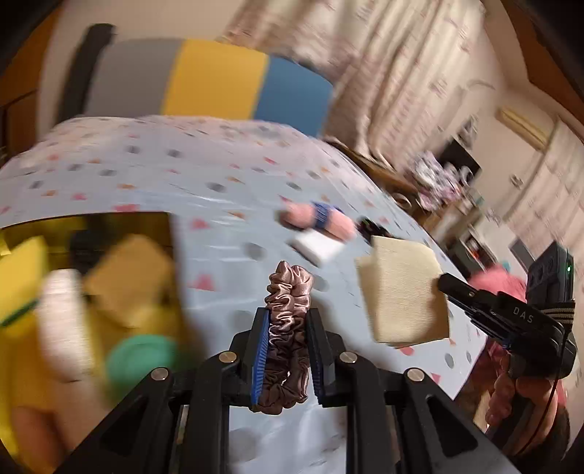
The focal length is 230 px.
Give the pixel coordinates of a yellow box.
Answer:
(22, 276)

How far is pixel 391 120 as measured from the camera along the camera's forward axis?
111.5cm

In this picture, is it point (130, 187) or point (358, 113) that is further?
point (358, 113)

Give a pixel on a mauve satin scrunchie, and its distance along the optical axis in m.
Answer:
(288, 328), 0.114 m

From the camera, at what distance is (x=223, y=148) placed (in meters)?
0.56

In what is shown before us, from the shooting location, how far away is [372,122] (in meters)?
1.09

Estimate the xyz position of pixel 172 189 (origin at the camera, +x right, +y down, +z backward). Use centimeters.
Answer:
(-19.3, -11.0, -33.3)

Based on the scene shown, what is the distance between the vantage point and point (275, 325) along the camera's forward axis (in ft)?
0.38

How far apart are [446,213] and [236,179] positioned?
2219 mm

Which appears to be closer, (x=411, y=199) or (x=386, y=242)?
(x=386, y=242)

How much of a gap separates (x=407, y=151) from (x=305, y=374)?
6.018 ft

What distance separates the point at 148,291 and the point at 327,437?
206mm

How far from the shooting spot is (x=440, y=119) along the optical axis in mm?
1329

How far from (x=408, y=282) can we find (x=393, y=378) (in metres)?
0.14

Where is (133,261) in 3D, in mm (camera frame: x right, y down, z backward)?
(-136, 7, -166)

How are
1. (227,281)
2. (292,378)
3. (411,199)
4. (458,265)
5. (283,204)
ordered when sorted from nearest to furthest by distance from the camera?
(292,378), (227,281), (283,204), (411,199), (458,265)

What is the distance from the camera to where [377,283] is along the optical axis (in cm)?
18.8

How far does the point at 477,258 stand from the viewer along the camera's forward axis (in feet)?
6.69

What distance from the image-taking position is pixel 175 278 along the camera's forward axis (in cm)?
17.9

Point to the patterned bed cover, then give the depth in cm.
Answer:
(145, 175), 33.3 cm
